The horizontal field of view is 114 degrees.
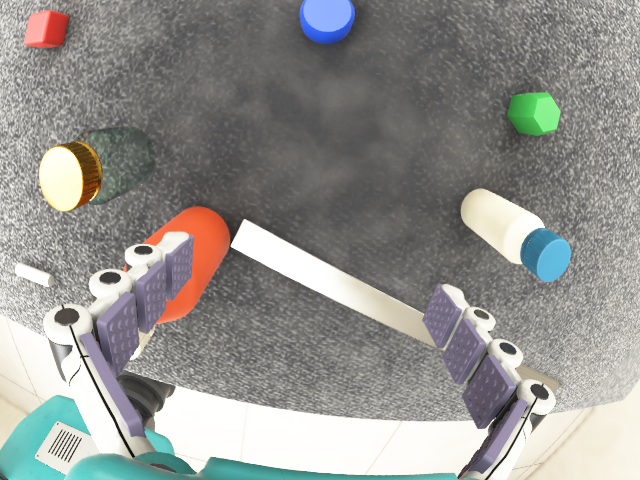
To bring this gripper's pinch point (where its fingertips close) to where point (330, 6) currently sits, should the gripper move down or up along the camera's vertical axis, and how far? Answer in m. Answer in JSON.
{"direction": "up", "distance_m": 0.184}

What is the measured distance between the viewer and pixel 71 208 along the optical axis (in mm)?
168

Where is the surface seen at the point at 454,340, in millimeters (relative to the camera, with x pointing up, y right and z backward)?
(-42, 56, -123)

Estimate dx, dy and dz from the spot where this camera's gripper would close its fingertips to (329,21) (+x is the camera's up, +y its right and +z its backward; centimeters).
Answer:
(17.3, 0.9, -4.3)

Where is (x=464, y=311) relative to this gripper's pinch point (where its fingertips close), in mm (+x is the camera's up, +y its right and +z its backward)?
(-12, 66, 17)

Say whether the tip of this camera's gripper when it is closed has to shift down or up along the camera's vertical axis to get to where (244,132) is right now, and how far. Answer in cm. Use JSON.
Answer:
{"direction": "up", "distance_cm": 10.6}

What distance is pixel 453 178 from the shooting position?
0.262 metres

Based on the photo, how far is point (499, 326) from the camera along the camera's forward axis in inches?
12.73

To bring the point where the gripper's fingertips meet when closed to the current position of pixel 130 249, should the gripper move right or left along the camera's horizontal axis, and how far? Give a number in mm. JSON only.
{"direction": "left", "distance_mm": 71}

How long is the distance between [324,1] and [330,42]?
3.6 centimetres

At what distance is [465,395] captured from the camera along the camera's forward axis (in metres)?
0.104

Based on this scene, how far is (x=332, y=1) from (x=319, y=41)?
3.6 centimetres

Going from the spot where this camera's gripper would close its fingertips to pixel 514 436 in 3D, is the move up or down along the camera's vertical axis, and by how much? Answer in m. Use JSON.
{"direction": "down", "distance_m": 0.033}

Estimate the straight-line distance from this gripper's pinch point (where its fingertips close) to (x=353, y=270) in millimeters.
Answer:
149

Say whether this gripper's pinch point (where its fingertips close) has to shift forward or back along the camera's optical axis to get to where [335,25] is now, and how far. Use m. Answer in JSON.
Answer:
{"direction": "forward", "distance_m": 0.044}

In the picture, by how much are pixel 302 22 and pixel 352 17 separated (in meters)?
0.036

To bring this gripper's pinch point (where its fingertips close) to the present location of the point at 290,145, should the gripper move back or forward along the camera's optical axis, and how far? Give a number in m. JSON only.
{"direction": "forward", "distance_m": 0.103}

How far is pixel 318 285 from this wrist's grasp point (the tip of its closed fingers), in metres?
0.148

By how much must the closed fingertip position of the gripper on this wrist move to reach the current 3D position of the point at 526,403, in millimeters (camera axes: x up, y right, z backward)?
(-31, 66, 72)

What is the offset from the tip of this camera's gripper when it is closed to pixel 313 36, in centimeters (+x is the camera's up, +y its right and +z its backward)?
(17.0, -0.3, -5.8)
